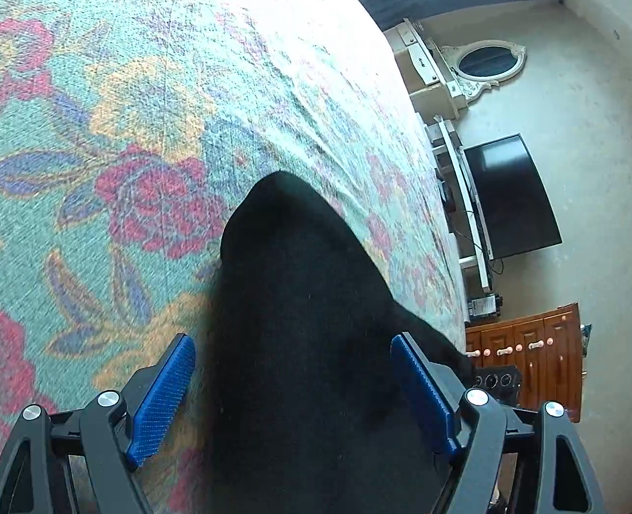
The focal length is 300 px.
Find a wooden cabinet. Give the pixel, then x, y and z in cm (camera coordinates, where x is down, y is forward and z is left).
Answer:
(531, 361), at (56.2, 125.7, -119.7)

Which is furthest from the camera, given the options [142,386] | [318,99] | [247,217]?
[318,99]

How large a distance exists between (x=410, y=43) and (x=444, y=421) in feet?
10.319

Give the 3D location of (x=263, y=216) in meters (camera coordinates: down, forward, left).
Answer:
(-0.021, 0.156, 0.028)

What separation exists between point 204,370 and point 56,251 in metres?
0.083

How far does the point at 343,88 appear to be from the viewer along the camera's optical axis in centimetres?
39.1

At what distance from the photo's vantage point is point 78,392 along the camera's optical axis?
7.4 cm

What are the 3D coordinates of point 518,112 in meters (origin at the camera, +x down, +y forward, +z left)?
(-1.267, 1.989, -1.830)

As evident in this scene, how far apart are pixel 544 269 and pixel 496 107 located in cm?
150.1

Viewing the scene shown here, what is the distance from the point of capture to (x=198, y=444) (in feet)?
0.357

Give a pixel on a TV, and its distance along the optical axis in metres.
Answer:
(512, 200), 1.712 metres

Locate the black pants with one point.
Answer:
(306, 337)

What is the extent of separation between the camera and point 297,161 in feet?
0.752

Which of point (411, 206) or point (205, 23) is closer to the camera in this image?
point (205, 23)

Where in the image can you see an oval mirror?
[487, 63]

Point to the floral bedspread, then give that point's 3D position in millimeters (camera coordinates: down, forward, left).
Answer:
[72, 136], at (-52, 87, 101)

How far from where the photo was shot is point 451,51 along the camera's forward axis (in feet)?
8.025

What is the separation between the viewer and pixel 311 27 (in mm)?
368

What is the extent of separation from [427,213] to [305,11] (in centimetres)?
48.4

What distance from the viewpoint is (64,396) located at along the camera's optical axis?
6.8 centimetres

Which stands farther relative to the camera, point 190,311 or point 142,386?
point 190,311

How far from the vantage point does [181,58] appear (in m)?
0.147
